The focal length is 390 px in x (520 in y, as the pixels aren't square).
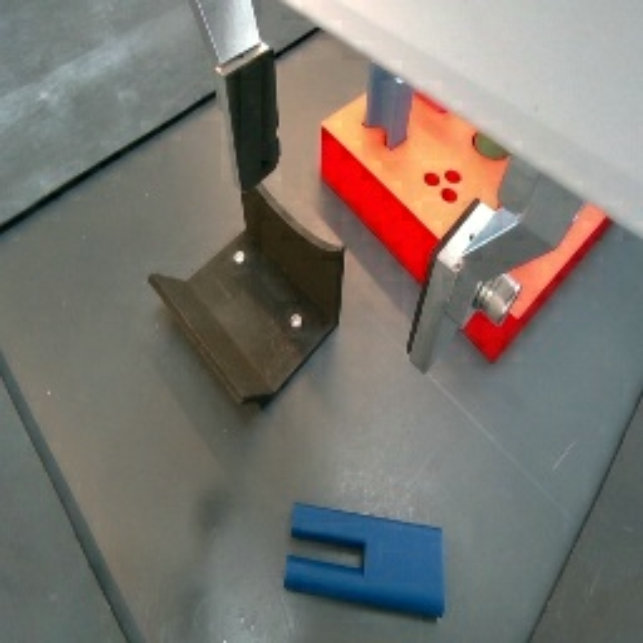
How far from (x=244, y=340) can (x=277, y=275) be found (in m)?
0.058

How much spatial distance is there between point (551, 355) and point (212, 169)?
361mm

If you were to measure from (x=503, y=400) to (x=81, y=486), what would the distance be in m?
0.325

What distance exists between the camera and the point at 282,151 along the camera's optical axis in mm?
444

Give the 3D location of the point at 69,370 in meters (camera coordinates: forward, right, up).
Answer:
(0.322, -0.203, -0.031)

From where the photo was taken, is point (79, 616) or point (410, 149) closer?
point (79, 616)

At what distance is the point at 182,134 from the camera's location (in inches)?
17.99

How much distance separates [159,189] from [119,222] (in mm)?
49

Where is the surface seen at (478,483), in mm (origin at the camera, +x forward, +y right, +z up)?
(285, 120, -89)

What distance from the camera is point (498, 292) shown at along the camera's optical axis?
102 mm

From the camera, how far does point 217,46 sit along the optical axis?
14.1 cm

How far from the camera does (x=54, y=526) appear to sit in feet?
0.834

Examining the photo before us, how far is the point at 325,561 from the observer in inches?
10.29

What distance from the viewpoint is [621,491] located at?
0.267 m

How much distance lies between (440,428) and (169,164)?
13.72 inches

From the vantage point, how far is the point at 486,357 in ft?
1.086

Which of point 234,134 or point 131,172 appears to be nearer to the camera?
point 234,134

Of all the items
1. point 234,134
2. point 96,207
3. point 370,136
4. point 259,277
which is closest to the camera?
point 234,134

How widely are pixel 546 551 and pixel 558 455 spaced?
5.7 cm

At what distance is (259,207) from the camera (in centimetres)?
33.9

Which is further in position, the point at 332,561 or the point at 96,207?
the point at 96,207

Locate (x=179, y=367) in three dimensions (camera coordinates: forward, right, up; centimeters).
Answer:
(32.4, -11.1, -2.9)

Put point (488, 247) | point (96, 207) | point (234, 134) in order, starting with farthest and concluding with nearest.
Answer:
point (96, 207) → point (234, 134) → point (488, 247)
